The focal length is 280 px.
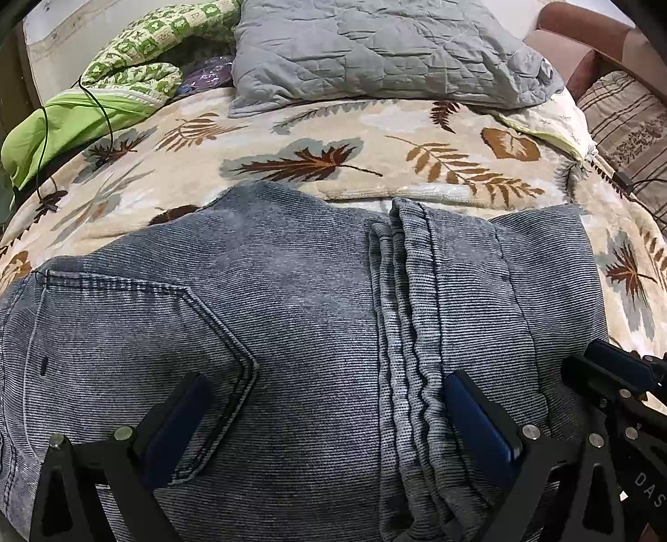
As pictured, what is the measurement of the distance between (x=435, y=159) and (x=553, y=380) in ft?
0.807

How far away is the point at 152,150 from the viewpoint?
313mm

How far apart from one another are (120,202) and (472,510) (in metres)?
0.367

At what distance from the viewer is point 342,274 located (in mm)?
142

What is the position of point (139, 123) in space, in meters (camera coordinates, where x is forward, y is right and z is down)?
(0.383, -0.373, -0.303)

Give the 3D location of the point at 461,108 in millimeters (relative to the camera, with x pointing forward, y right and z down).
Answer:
(405, 235, -305)

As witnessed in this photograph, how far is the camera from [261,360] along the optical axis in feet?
0.366

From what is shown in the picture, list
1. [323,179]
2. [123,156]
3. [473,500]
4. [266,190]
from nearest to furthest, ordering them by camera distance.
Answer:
[473,500] < [266,190] < [323,179] < [123,156]

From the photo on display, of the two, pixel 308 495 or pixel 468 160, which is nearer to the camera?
pixel 308 495

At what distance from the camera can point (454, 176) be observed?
24.7 centimetres

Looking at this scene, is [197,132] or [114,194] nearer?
[114,194]

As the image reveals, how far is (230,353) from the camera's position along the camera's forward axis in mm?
112

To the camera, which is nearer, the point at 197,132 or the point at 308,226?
the point at 308,226

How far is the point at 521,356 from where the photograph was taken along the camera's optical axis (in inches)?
4.01

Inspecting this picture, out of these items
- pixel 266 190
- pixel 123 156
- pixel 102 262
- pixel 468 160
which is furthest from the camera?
pixel 123 156

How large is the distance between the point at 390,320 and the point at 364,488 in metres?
0.074

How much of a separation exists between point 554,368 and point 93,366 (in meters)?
0.226

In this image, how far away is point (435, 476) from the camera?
7.9cm

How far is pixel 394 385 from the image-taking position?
0.345 feet

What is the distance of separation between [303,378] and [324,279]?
0.052m

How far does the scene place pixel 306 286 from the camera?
0.446 feet

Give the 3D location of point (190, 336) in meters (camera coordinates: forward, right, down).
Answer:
(0.114, -0.067, 0.030)

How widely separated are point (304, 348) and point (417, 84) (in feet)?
1.515
